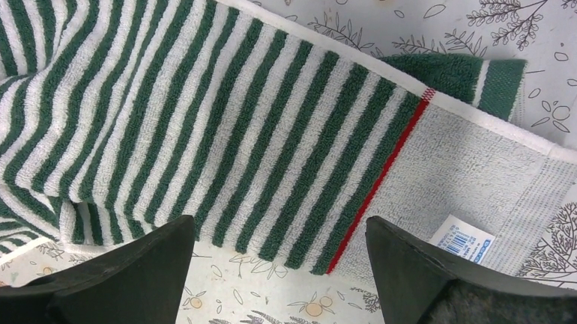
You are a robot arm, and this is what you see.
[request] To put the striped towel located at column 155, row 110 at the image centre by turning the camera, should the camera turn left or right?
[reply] Left.
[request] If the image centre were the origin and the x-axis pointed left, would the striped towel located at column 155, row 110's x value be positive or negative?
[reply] Positive.
